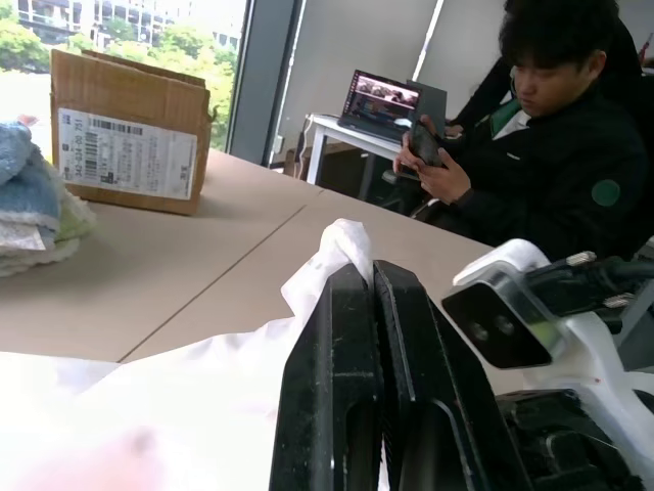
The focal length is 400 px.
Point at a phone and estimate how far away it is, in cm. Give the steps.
Location: (424, 144)
Edges: (411, 129), (440, 165)
Apparent size = sqrt((440 - 411)**2 + (165 - 129)**2) = 46 px
Actual size ~ 9.2 cm
Distance = focal length * actual size / apparent size = 400 * 9.2 / 46 = 80.0 cm
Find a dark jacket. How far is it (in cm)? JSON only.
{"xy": [553, 152], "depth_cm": 83.9}
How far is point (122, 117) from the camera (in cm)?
37.1
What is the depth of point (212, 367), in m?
0.248
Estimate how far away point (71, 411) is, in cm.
20.1
